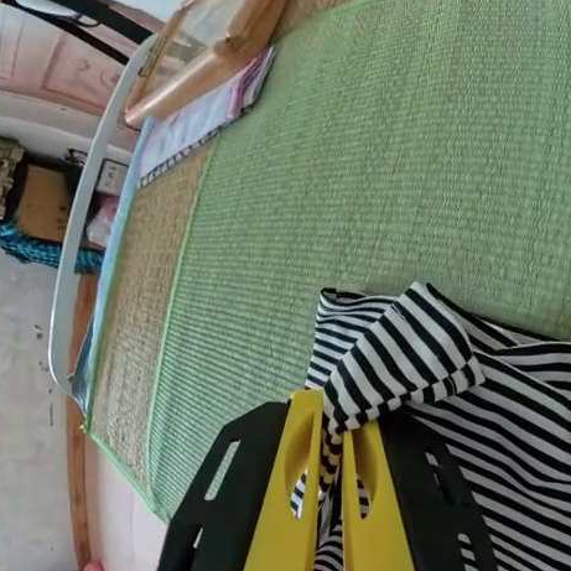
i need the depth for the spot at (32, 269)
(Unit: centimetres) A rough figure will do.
272

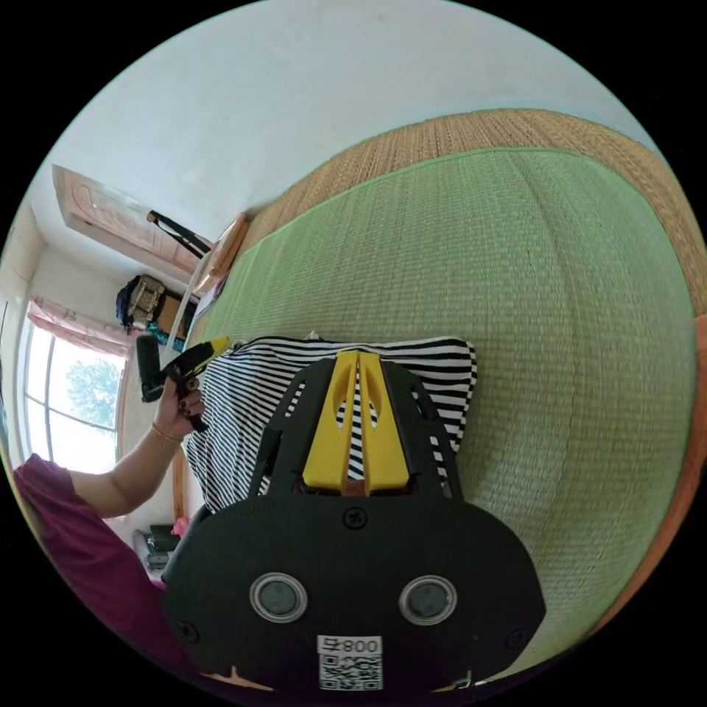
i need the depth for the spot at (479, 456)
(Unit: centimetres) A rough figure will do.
16

